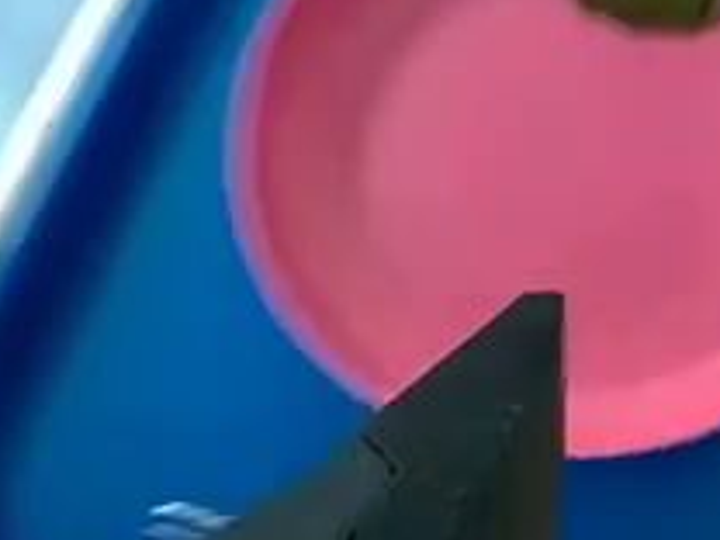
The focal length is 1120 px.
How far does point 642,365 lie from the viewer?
373 mm

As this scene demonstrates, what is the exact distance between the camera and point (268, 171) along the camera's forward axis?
1.399ft

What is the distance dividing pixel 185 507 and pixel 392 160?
0.471 feet

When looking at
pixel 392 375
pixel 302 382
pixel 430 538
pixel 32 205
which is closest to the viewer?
pixel 430 538

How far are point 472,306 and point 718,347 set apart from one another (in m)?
0.09

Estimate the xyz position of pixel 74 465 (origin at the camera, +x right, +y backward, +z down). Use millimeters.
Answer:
(-100, -449, 69)

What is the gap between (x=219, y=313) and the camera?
450mm

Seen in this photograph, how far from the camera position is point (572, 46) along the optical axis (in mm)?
429

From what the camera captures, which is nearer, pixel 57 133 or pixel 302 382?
pixel 302 382

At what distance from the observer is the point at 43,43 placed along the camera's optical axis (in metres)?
1.62

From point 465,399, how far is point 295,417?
0.35 metres

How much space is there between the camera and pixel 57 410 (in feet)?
1.50

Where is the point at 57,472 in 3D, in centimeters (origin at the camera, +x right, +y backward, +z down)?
(-10.6, -45.0, 7.2)

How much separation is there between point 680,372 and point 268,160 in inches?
6.64

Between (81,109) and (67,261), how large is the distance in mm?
61

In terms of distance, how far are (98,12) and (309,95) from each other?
0.12 metres

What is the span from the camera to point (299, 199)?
0.43 m

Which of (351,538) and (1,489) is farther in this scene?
(1,489)

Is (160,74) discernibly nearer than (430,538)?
No

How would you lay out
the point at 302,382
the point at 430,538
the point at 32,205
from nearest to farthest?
1. the point at 430,538
2. the point at 302,382
3. the point at 32,205

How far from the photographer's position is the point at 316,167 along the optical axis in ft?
1.43

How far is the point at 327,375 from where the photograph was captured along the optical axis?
0.43 meters

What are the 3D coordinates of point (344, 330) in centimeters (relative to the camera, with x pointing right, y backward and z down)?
(-0.4, -39.9, 2.0)
